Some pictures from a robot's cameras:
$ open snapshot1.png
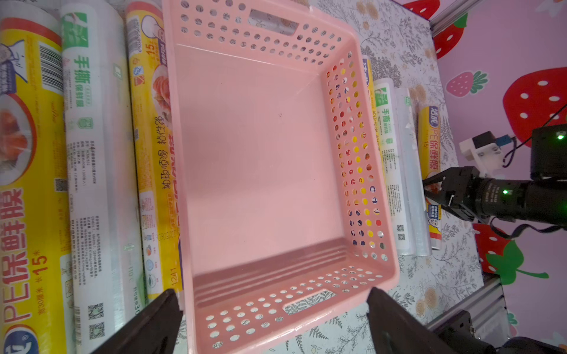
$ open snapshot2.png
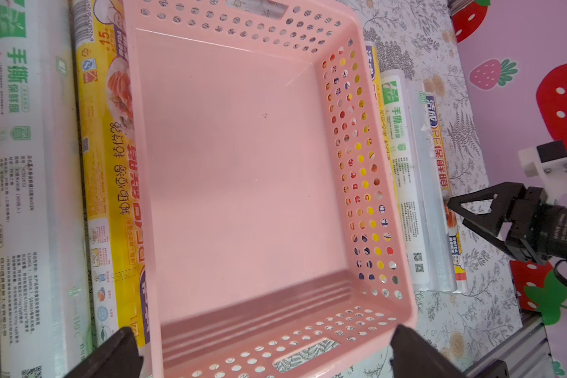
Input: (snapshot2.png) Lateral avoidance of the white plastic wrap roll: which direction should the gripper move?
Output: Right.
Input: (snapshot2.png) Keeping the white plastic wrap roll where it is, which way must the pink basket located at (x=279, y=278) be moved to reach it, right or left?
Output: Left.
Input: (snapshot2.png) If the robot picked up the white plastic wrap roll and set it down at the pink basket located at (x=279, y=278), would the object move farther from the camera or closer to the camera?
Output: Farther.
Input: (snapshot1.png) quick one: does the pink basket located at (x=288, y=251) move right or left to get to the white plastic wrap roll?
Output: Left.
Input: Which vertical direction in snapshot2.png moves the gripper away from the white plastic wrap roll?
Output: Up.
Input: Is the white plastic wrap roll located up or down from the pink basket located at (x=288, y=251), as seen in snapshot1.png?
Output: Up.
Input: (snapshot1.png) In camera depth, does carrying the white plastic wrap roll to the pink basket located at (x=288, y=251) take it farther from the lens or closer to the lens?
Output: Farther.
